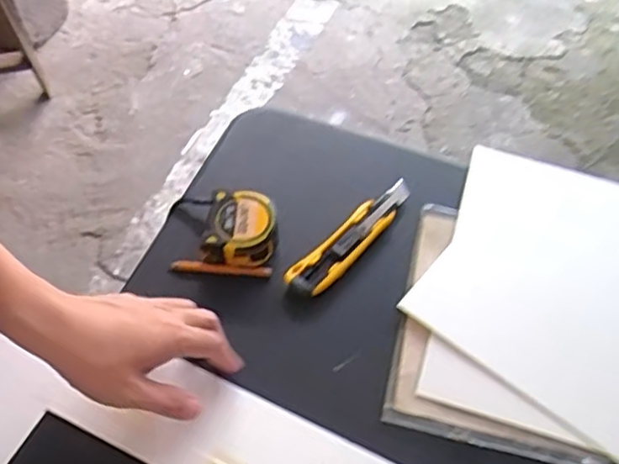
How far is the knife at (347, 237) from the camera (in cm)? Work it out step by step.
Opposite edges: (293, 291), (408, 189)
True span across the view: about 14.5 cm
Span in the image = sqrt((408 - 293)^2 + (291 - 189)^2) = 154 px
Focal length: about 660 px
Distance = focal length * true span / span in the image = 660 * 14.5 / 154 = 62.1 cm
